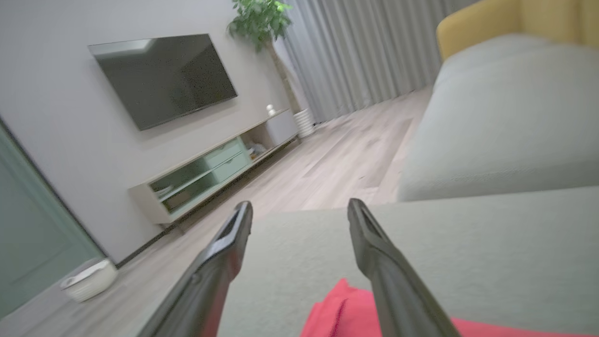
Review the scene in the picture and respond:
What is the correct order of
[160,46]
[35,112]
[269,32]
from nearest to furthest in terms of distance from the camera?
[35,112]
[160,46]
[269,32]

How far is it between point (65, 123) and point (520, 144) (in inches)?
98.47

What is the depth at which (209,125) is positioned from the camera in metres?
2.588

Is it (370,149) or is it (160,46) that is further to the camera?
(160,46)

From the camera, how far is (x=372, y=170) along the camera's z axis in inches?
58.75

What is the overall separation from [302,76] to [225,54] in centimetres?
145.3

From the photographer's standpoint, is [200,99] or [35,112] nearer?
[35,112]

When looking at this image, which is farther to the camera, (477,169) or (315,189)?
(315,189)

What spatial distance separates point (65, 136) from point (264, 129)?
176.1 centimetres

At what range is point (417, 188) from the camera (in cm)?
49.7

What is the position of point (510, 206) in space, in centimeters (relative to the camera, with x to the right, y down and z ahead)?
(25.0, 4.4, 27.4)

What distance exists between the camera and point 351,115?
361.2cm

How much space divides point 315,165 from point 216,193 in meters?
1.244

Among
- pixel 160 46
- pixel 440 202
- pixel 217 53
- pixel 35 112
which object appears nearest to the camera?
pixel 440 202

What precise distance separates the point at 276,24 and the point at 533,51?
2859mm

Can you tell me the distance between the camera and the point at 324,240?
1.178 feet

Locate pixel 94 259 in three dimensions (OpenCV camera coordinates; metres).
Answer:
(-1.697, 0.744, 1.830)

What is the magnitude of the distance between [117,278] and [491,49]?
9.616ft

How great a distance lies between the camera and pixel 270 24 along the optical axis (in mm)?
3165

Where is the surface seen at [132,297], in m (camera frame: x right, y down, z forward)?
(-1.005, 0.769, 1.321)

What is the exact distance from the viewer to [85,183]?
173.5 centimetres

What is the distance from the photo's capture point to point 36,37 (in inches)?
65.15

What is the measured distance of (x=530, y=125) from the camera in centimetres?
45.1
